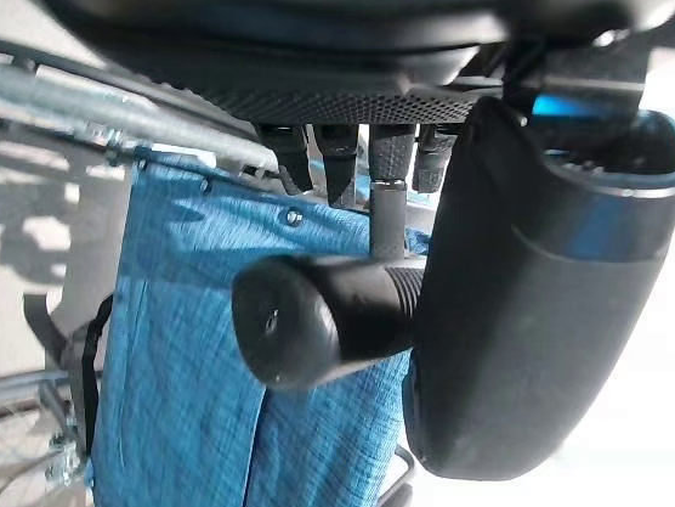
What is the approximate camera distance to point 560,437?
0.198 ft

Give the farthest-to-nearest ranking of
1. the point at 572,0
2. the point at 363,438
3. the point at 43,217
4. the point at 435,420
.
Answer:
the point at 43,217, the point at 363,438, the point at 435,420, the point at 572,0

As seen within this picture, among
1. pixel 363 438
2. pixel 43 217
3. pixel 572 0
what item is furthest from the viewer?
pixel 43 217

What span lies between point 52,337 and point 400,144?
0.82 meters

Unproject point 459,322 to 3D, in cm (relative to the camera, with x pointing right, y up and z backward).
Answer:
(2.0, -1.1, -5.8)

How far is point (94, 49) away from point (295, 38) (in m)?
0.03

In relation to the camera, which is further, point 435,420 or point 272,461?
point 272,461

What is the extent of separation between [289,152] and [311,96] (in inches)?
3.11

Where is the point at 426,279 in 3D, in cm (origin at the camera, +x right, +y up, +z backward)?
(1.7, -0.5, -6.7)

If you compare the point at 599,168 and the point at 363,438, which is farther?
the point at 363,438

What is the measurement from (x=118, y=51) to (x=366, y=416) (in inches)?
7.93

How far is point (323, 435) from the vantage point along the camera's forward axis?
0.816 feet

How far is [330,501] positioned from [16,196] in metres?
0.72

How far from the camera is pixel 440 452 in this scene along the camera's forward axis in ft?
0.22

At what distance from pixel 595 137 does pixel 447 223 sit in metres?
0.02

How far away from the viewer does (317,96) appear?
0.234 feet

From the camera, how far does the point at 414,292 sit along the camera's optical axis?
0.12 meters

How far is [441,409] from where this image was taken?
6.5cm

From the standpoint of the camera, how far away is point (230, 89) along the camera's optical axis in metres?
0.07

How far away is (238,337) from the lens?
0.12m

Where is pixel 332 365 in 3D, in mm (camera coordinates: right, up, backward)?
(-1, -29, -95)

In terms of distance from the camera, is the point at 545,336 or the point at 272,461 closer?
the point at 545,336

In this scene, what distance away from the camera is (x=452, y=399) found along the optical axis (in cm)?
6.2
